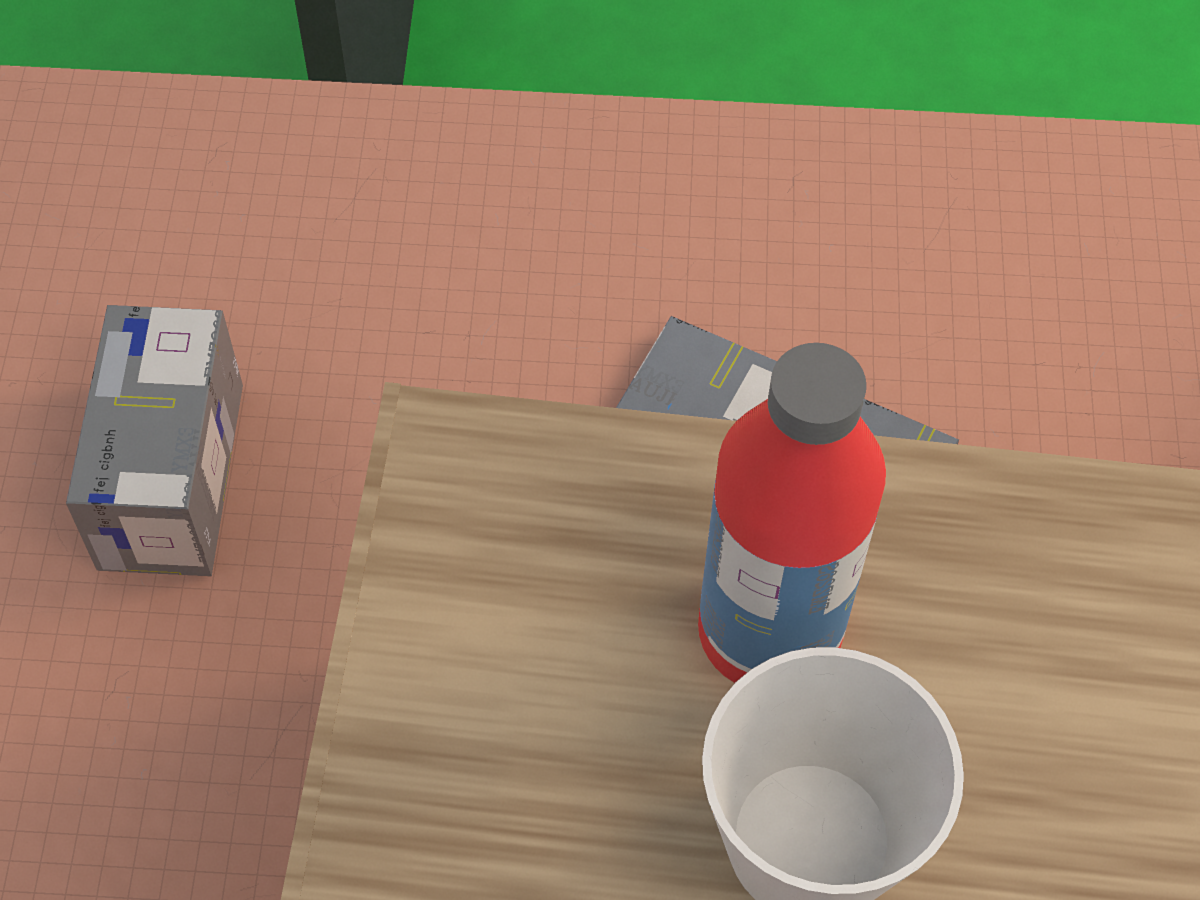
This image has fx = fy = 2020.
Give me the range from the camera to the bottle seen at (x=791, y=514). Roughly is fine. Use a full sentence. The distance from the camera to the bottle seen at (x=791, y=514) comes out to 26 inches.
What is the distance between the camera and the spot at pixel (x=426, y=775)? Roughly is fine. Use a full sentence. The spot at pixel (x=426, y=775) sits 30 inches from the camera.
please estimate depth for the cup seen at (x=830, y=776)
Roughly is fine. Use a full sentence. From where the picture was taken, the cup seen at (x=830, y=776) is about 30 inches away.
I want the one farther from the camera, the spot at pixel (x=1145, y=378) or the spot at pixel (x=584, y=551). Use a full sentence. For the spot at pixel (x=1145, y=378) versus the spot at pixel (x=584, y=551), the deeper object is the spot at pixel (x=1145, y=378).
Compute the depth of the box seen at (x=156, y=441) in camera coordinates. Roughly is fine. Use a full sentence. In this image, the depth of the box seen at (x=156, y=441) is roughly 41 inches.
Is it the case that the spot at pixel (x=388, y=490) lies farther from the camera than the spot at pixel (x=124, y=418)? No
